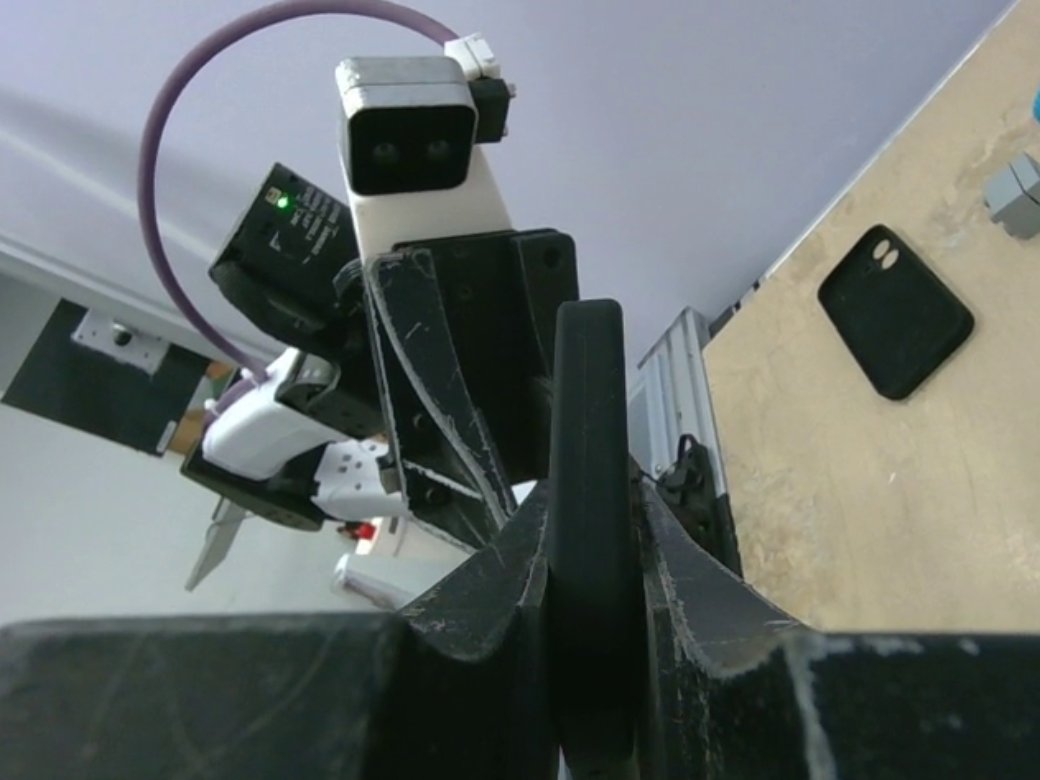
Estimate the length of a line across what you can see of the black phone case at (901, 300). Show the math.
Real span ≈ 7.6 cm
Opposite edges: (850, 350), (932, 271)
Span in pixels = sqrt((932 - 850)^2 + (350 - 271)^2) = 114 px
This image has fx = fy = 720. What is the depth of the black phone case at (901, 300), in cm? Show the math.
Distance from the camera = focal length * real span / span in pixels = 720 * 7.6 / 114 = 48.0 cm
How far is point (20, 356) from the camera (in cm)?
278.5
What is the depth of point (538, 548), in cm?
10.7
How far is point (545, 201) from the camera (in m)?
0.73
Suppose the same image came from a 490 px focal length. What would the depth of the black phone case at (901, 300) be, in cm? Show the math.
Distance from the camera = focal length * real span / span in pixels = 490 * 7.6 / 114 = 32.7 cm
